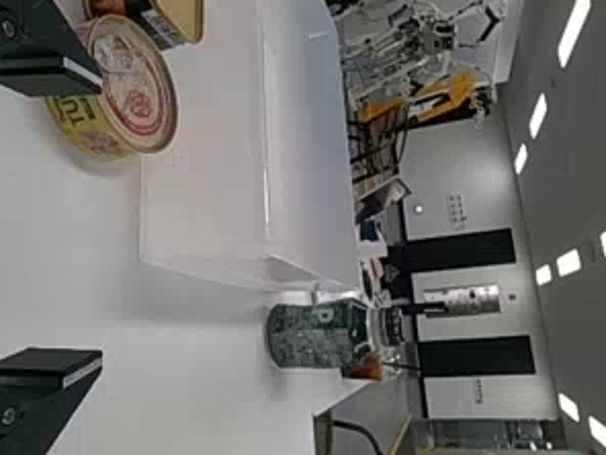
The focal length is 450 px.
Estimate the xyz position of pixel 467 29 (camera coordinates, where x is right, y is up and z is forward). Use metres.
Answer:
(1.684, 2.024, 4.492)

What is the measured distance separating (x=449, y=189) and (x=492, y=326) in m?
2.402

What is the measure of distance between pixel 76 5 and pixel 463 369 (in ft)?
26.823

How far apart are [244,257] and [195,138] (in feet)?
0.274

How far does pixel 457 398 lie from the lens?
7.449 meters

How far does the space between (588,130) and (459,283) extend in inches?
136.92

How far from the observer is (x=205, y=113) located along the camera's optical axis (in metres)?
0.275

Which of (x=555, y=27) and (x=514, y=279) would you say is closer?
(x=555, y=27)

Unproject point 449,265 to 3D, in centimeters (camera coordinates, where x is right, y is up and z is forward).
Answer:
(249.4, -64.6, 760.0)

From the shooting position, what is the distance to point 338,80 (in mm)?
570

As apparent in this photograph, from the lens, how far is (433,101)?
5328 mm

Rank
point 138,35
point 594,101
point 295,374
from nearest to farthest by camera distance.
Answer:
point 138,35 < point 295,374 < point 594,101

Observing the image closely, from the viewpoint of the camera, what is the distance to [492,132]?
747.2cm

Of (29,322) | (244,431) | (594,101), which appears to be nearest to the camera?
(29,322)

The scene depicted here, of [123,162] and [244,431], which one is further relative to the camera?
[244,431]

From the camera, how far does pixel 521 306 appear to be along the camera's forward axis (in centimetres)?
732.3

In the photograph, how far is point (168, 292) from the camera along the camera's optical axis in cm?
29.9

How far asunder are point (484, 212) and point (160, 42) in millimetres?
7792

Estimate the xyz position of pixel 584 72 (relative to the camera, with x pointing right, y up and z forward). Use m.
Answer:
(2.989, 1.644, 4.662)

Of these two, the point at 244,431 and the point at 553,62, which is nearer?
the point at 244,431

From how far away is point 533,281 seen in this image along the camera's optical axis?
23.940ft

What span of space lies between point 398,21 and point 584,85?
252.8cm

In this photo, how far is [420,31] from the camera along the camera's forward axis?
11.322ft
